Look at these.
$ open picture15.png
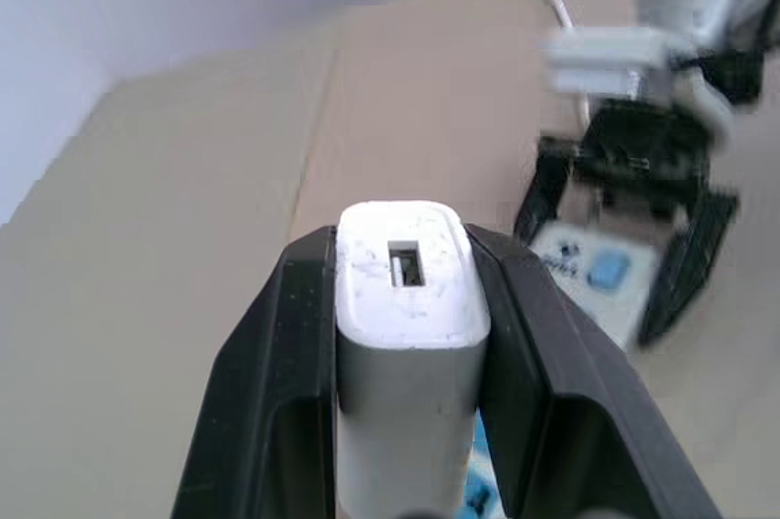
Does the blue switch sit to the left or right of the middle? right
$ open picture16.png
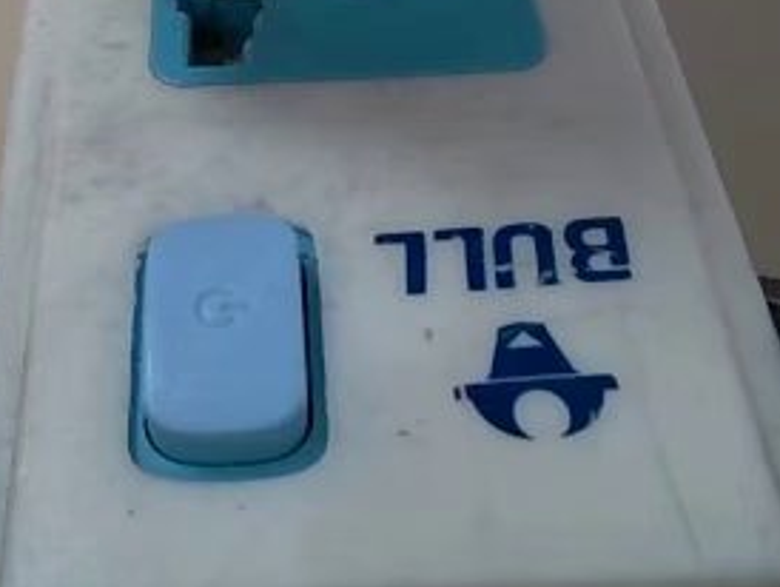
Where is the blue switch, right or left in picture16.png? left
